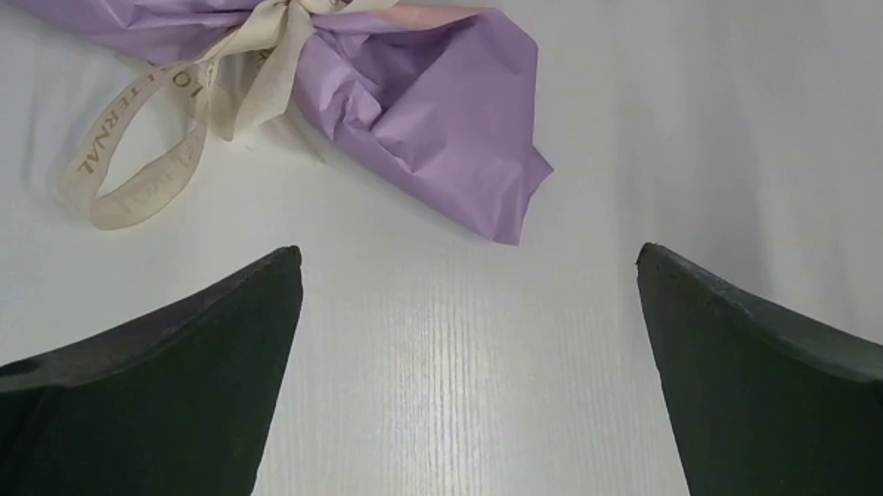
> hmm, the cream ribbon at [268, 83]... left of my hand or right?
a: left b: right
a
> Depth estimate for the cream ribbon at [268, 83], please.
a: 0.30 m b: 0.54 m c: 0.97 m d: 1.74 m
a
